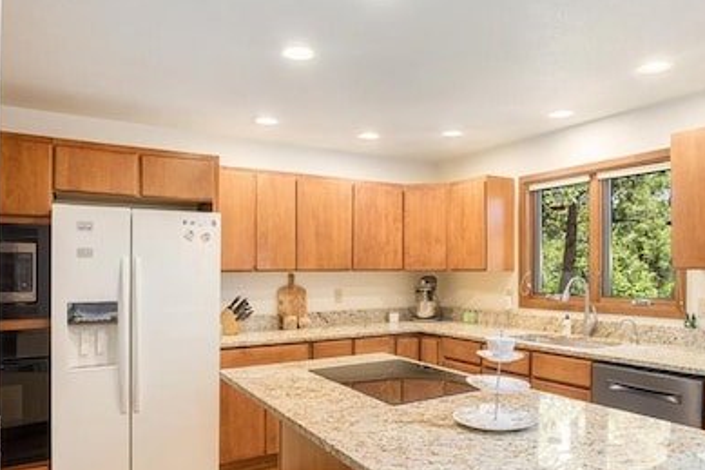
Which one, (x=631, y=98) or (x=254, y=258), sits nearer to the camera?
(x=631, y=98)

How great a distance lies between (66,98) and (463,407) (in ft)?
9.98

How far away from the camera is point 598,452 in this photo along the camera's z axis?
4.45 ft

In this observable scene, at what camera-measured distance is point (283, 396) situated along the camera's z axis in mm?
1990

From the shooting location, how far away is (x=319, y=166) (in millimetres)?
4755

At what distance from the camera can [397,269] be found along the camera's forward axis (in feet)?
15.6

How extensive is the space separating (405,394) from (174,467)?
189 cm

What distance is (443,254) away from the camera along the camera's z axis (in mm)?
4597

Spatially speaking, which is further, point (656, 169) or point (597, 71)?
point (656, 169)

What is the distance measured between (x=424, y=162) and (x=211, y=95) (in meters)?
2.54

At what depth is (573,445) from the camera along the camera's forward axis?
1422 millimetres

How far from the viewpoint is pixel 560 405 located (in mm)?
1869

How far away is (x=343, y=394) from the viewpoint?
2002 millimetres

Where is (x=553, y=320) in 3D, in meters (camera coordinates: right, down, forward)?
(1.55, 0.66, 3.90)

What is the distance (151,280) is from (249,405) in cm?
111

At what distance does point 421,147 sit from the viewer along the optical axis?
15.4 feet

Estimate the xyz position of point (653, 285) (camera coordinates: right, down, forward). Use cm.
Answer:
(200, 34, 334)

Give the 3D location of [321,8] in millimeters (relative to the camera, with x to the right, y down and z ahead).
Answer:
(-113, -904, 2191)

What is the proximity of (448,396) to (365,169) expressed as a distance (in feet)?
10.6

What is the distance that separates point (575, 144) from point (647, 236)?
2.89ft

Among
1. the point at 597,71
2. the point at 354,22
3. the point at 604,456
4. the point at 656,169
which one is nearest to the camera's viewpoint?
the point at 604,456

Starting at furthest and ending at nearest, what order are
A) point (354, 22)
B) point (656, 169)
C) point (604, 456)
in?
point (656, 169)
point (354, 22)
point (604, 456)

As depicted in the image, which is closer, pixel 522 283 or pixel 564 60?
pixel 564 60
